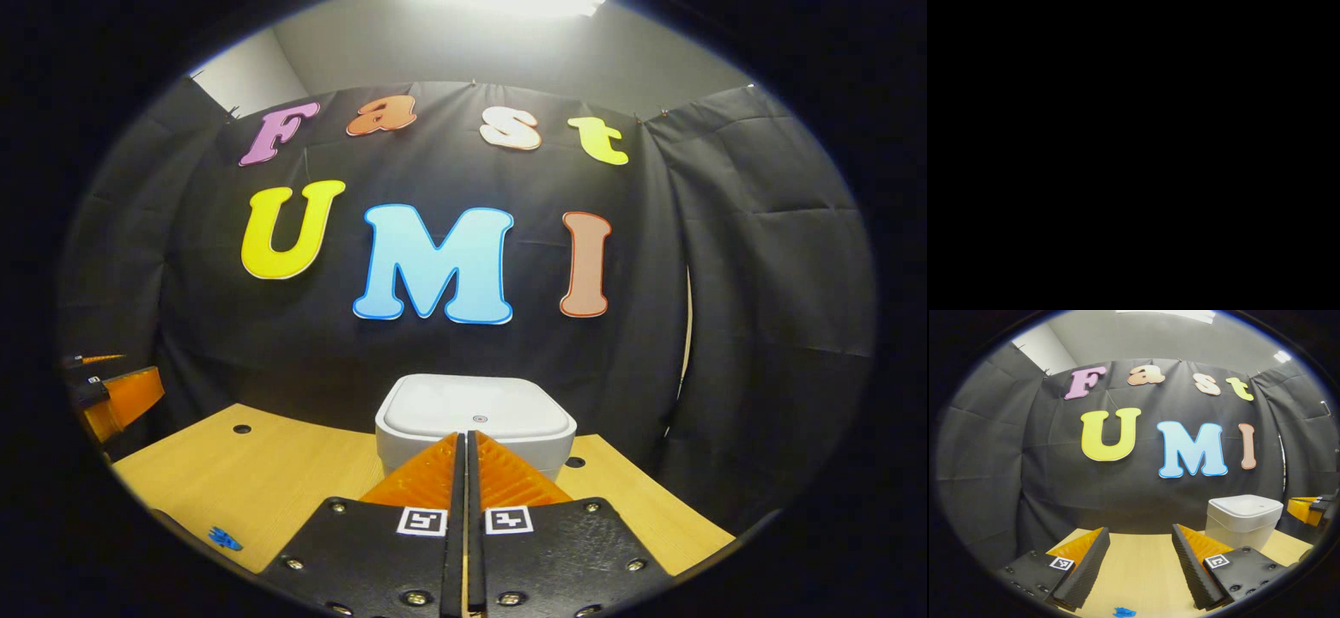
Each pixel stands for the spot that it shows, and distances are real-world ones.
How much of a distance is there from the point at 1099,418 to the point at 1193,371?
2.728 feet

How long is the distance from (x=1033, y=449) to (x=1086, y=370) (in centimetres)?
80.7

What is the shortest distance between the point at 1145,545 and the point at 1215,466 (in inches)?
24.25

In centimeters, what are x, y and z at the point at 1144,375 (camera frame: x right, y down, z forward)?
(6.7, -72.6, 79.0)

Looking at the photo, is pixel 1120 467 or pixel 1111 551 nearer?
pixel 1111 551

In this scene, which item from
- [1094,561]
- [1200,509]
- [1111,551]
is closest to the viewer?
[1094,561]

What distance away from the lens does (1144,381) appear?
0.787 m

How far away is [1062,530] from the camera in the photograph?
0.716 meters

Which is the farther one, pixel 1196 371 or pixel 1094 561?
pixel 1196 371

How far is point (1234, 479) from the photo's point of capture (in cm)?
68.0

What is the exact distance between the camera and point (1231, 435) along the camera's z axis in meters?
0.702

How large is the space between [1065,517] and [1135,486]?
0.505 m

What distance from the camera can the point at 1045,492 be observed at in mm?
731

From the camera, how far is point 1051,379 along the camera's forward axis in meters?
0.829

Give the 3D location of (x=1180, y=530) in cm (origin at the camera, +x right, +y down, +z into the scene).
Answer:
(4.9, 8.0, 12.3)

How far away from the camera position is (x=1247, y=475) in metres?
0.676

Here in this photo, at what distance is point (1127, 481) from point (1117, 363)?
1012 millimetres

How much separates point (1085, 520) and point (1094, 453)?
45.0 cm

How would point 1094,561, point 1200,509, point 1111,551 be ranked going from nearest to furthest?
point 1094,561 → point 1111,551 → point 1200,509

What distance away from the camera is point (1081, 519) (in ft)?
2.332

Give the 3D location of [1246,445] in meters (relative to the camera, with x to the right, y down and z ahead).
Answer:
(0.748, -0.152, 0.681)

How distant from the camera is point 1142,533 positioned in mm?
691

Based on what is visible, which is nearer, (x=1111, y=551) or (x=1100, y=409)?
(x=1111, y=551)
